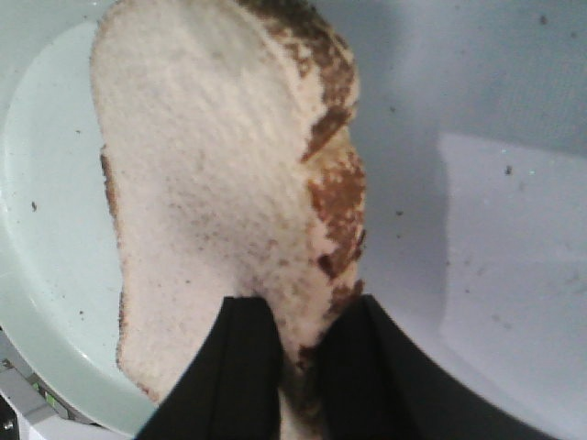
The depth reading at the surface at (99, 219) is 20 cm.
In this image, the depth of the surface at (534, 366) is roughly 12 cm.
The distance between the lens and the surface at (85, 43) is 18 cm.
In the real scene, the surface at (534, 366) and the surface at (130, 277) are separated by 13 cm, point to point.
